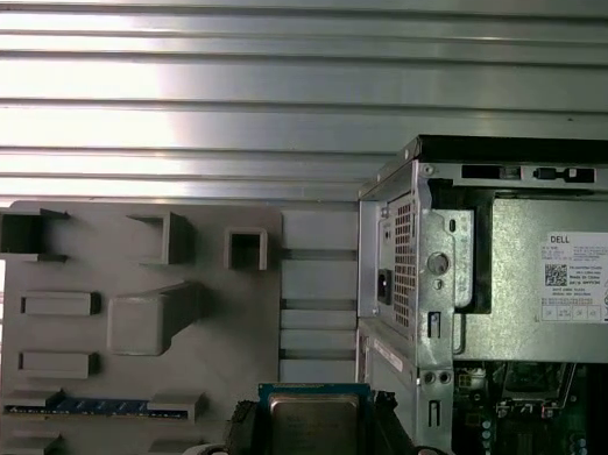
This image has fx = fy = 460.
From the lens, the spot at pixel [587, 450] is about 0.35 metres away.
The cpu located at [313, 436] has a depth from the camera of 0.15 metres.
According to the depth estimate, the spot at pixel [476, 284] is 0.21 metres from the camera.
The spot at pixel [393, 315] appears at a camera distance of 0.31 metres.
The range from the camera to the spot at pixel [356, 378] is 0.36 metres.
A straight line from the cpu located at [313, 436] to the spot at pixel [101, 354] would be 0.26 metres long.
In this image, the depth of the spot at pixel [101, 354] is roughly 0.35 metres.
